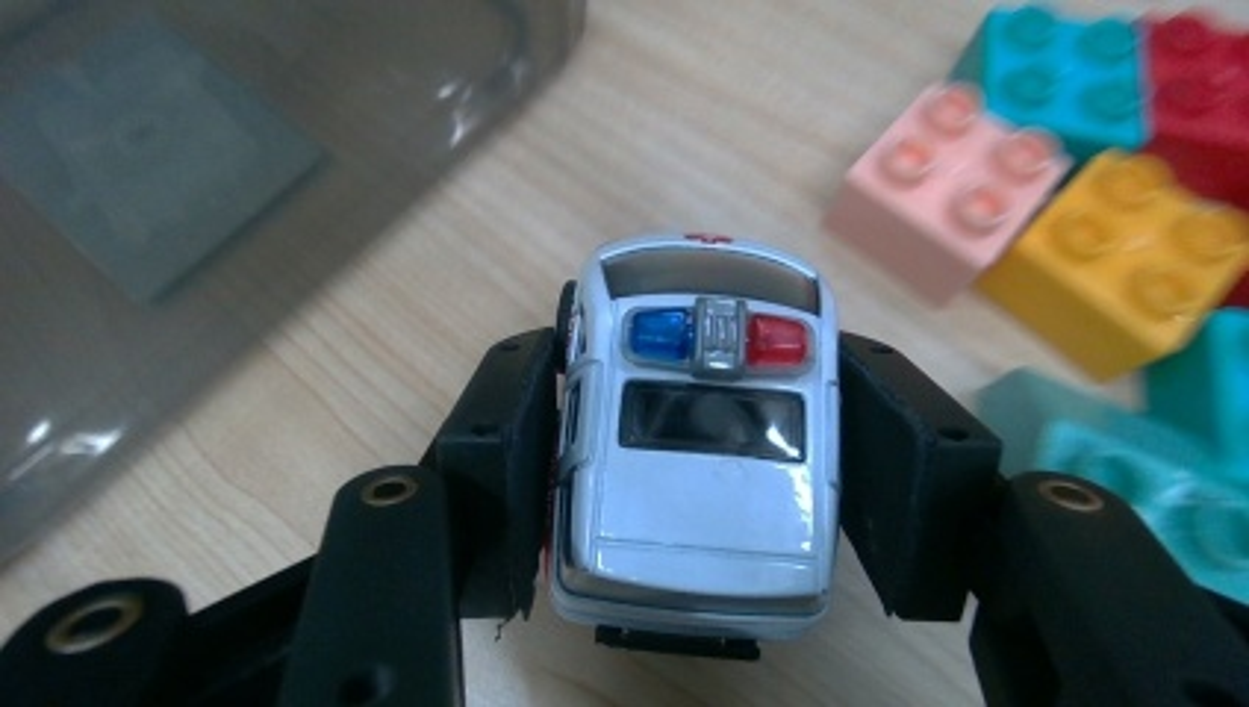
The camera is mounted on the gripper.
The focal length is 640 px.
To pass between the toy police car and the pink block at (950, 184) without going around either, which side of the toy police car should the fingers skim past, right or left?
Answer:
Right
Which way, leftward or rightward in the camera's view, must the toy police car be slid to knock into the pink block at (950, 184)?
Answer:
Rightward
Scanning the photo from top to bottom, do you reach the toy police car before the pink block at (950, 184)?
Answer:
No
